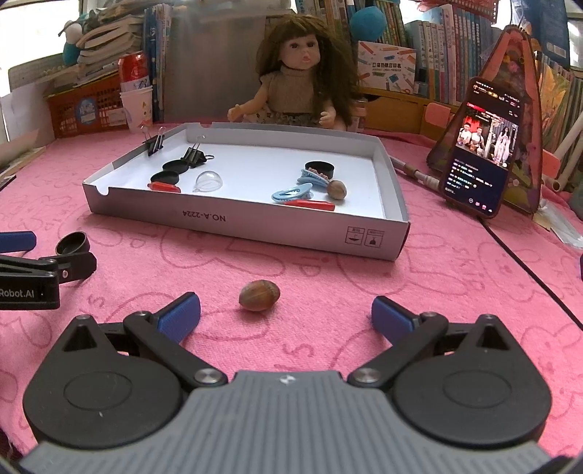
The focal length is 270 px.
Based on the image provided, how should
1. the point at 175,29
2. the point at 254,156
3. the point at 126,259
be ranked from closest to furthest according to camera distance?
1. the point at 126,259
2. the point at 254,156
3. the point at 175,29

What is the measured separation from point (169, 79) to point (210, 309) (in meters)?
0.56

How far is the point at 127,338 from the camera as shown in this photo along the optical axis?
0.252ft

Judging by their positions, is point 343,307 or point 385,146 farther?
point 385,146

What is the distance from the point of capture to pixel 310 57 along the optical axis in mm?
372

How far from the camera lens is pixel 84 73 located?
1.475ft

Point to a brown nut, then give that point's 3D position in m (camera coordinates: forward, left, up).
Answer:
(259,295), at (0.150, 0.017, -0.035)

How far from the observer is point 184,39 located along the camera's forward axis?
0.45 metres

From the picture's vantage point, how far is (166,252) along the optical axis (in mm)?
192

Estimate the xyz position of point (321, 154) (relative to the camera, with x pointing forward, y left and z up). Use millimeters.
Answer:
(362, -45, 107)

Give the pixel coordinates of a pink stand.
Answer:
(529,127)

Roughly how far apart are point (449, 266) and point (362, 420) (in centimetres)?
18.8

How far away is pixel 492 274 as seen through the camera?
18.2cm

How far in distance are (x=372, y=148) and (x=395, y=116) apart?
17.6 centimetres

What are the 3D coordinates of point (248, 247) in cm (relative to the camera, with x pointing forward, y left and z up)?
(20.2, 3.0, -1.1)

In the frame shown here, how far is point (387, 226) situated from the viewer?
177 mm

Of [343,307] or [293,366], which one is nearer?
[293,366]

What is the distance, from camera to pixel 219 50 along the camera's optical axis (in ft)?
1.52

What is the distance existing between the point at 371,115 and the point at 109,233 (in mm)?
476
